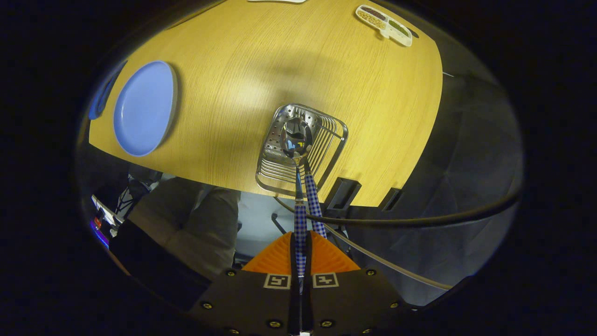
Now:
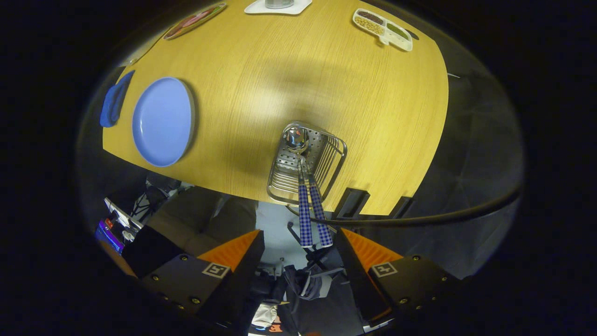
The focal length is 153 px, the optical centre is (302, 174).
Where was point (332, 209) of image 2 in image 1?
[322, 199]
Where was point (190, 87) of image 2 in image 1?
[176, 69]
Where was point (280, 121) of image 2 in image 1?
[268, 107]
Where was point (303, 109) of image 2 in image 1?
[294, 95]
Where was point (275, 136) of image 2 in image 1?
[264, 122]
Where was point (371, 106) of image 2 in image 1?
[366, 94]
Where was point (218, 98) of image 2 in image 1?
[205, 80]
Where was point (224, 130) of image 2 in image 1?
[208, 115]
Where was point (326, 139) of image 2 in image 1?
[320, 124]
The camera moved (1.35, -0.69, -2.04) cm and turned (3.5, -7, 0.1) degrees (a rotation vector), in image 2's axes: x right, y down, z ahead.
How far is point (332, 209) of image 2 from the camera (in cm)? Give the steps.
Same point in image 1: (322, 199)
Lens distortion: too large to triangulate
Depth by eye ≈ 33.6 cm
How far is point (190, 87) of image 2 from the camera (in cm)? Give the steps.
Same point in image 1: (176, 69)
Lens distortion: too large to triangulate
Depth by eye ≈ 18.3 cm
